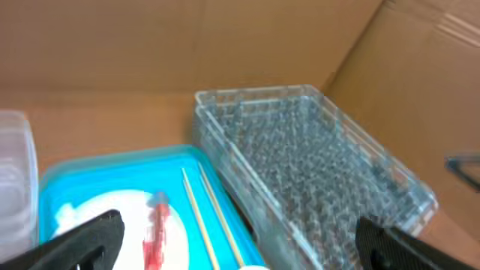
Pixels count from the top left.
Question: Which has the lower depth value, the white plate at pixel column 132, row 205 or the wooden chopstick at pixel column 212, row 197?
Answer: the white plate

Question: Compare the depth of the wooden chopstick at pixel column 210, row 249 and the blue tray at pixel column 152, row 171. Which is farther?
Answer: the blue tray

